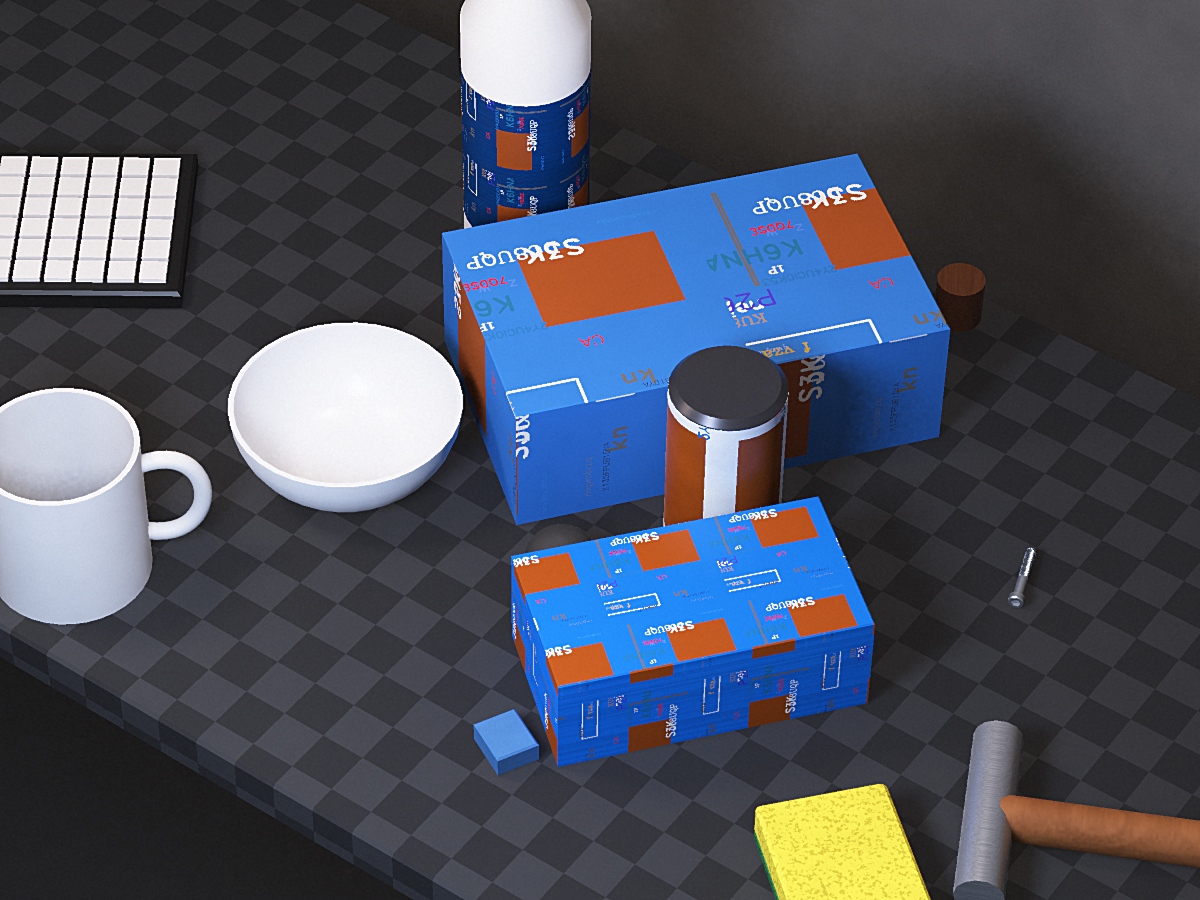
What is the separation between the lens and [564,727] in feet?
6.60

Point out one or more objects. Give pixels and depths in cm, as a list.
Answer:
- cylinder (960, 295): 225.6 cm
- box (690, 630): 201.6 cm

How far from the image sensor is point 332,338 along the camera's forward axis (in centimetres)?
220.3

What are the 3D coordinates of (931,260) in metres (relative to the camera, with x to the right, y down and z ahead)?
(0.231, -0.132, 2.638)

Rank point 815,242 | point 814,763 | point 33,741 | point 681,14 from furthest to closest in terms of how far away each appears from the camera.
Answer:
point 33,741, point 681,14, point 815,242, point 814,763

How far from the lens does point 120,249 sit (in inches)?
90.36

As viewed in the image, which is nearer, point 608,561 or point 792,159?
point 608,561

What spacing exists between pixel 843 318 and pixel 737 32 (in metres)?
0.51

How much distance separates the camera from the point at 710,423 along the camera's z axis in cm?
205.0

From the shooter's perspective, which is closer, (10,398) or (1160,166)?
(10,398)

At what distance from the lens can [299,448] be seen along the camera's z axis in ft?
7.20

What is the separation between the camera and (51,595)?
6.845ft

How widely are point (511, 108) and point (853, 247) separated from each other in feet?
0.70

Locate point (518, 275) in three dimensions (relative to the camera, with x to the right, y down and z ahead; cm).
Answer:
(-4.7, -10.0, 217.7)

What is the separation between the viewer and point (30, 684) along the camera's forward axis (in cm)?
295.7

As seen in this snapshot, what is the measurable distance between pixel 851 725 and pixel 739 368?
0.20m

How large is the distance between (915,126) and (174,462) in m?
0.70

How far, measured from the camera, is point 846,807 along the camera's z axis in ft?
6.51
